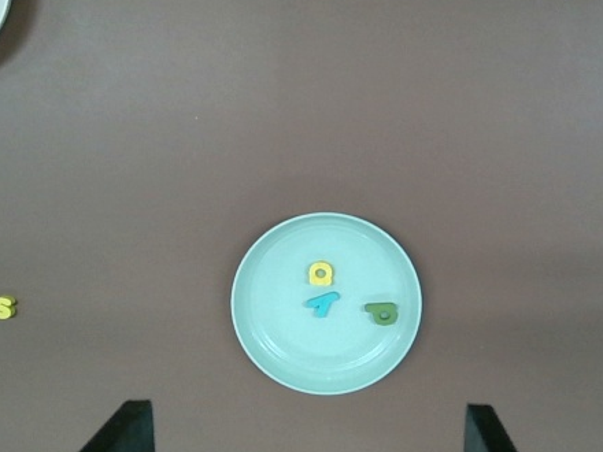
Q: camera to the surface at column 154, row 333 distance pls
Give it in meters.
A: 0.604
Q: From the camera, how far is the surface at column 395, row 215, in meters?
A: 0.555
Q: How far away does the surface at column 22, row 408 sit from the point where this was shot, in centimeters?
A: 63.5
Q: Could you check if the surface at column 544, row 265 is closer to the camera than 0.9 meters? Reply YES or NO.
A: YES
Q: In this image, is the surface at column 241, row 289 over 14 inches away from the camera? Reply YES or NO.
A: YES
